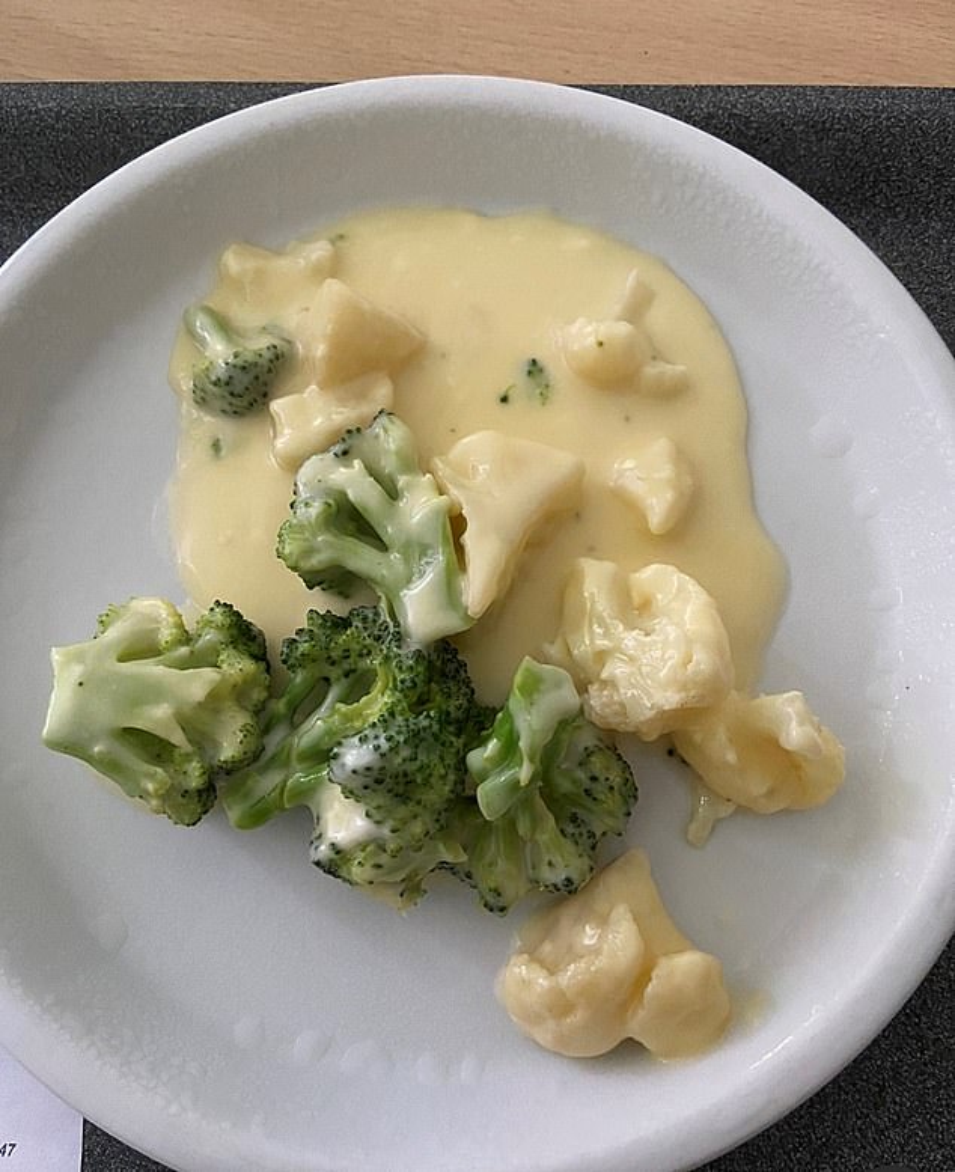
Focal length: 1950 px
Would the cauliflower floret at pixel x=613, y=973 make it through a 10cm-wide passage?
A. Yes B. No
Answer:
A
How broad is the green broccoli floret at pixel x=363, y=750?
A. 5.6cm B. 10.6cm
Answer:
A
Can you measure the cauliflower floret at pixel x=613, y=973 to the green broccoli floret at pixel x=363, y=750?
A. 13.2cm B. 7.5cm
Answer:
B
